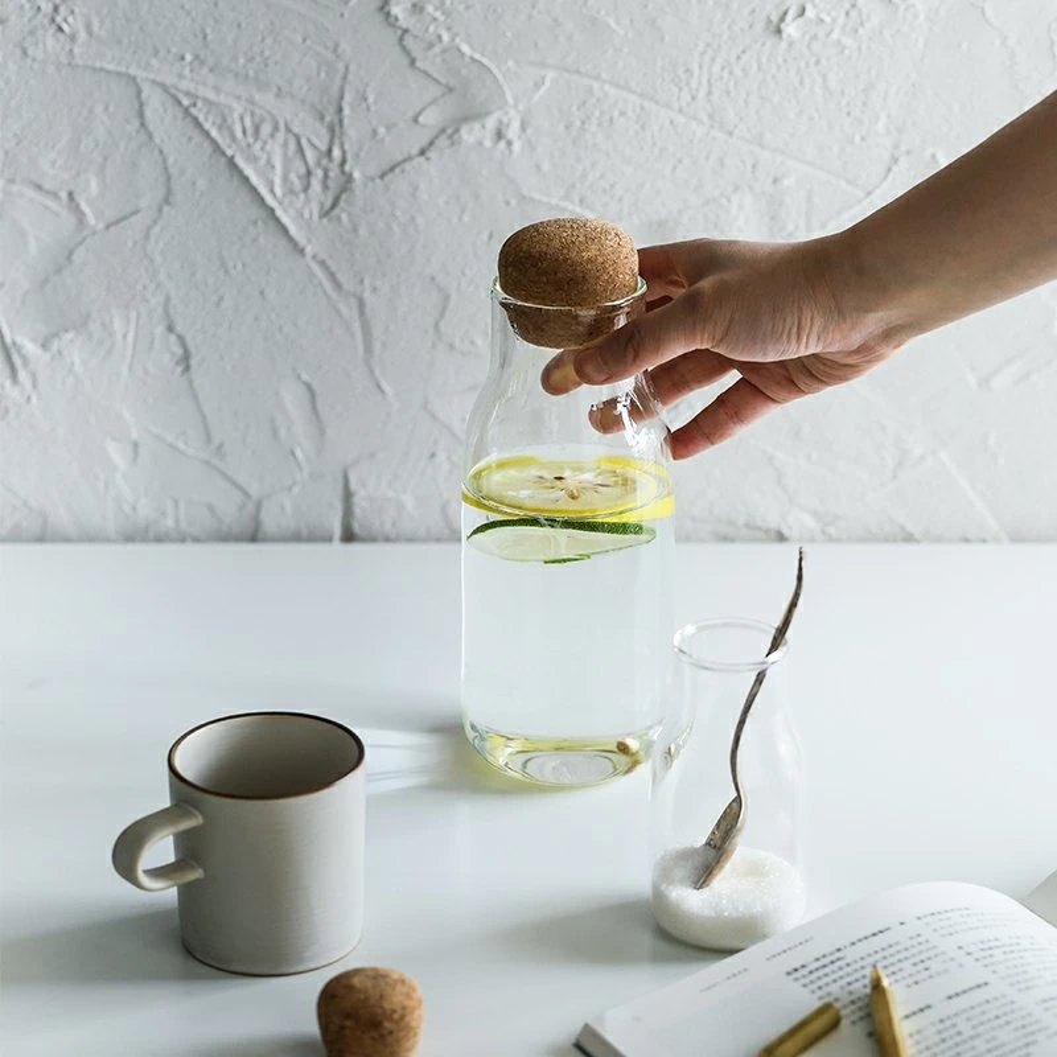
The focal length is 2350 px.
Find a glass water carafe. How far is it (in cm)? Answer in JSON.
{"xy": [562, 559], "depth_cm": 108.3}
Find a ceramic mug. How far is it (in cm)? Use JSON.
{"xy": [259, 842], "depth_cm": 93.3}
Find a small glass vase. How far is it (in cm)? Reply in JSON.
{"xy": [708, 789], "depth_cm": 102.0}
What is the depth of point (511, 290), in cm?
106.0
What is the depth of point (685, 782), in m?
1.019
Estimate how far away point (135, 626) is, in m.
1.293
